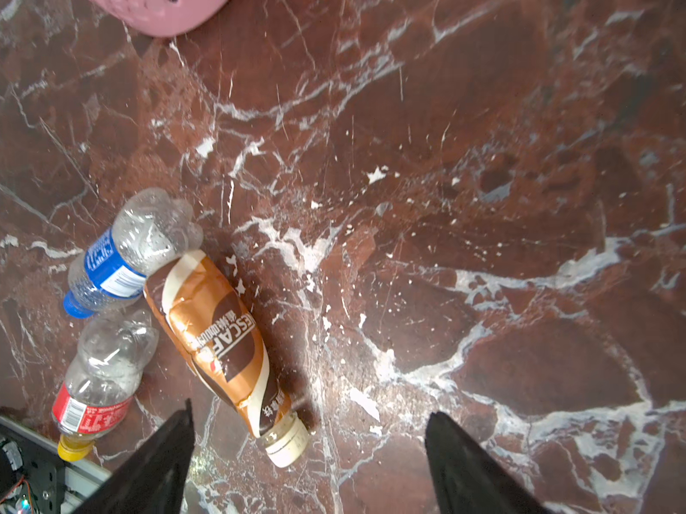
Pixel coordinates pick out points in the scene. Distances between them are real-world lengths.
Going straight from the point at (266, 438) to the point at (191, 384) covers 11 centimeters.
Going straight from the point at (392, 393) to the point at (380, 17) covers 25 centimeters.
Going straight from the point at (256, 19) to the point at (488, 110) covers 19 centimeters.
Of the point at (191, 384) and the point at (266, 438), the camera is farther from the point at (191, 384).
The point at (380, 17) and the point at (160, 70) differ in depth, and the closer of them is the point at (380, 17).
